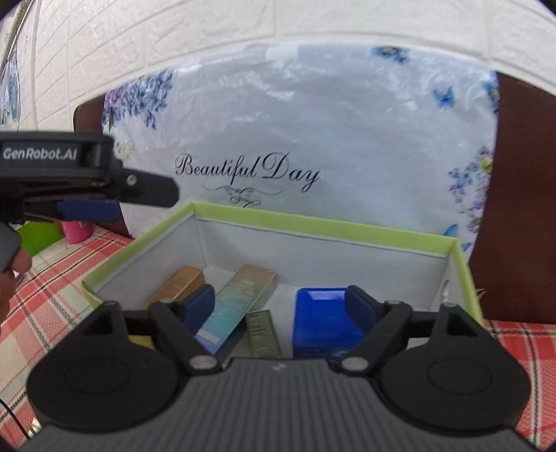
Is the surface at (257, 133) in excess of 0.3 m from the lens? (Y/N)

N.

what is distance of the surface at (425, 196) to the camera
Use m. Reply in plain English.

Approximately 0.194 m.

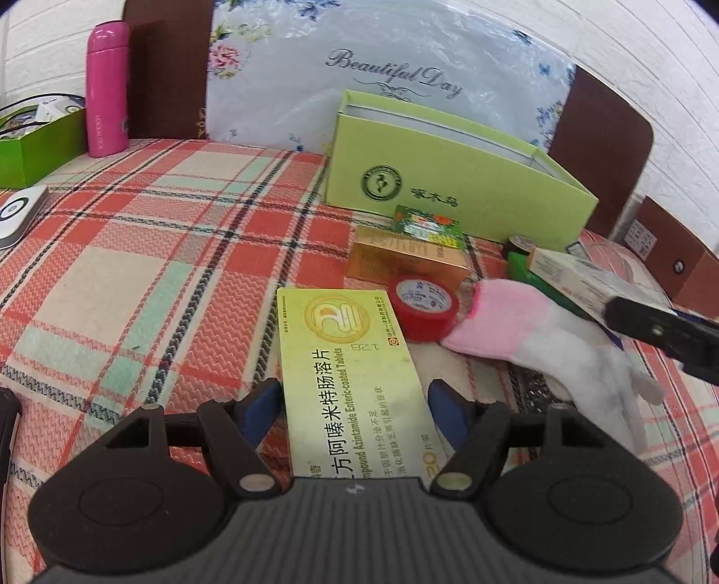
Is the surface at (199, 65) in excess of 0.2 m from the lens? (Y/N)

Y.

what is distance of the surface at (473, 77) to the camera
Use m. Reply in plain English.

Approximately 0.335 m.

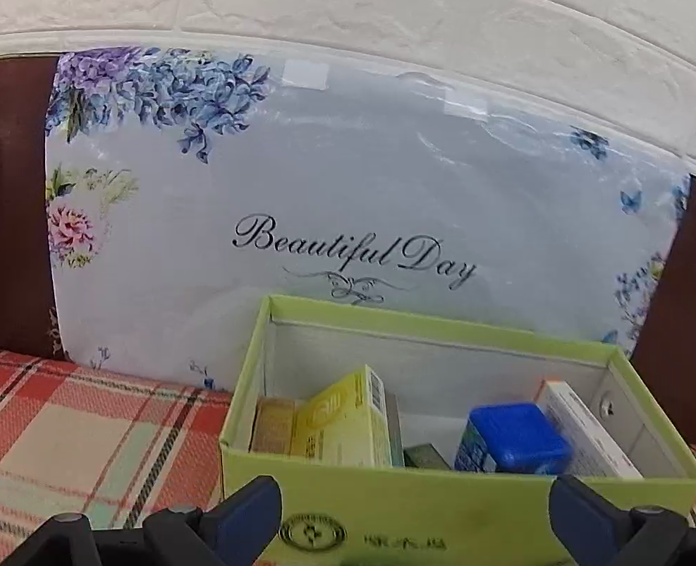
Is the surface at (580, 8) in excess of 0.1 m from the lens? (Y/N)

Y.

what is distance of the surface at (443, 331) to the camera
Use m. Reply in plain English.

Approximately 0.374 m.

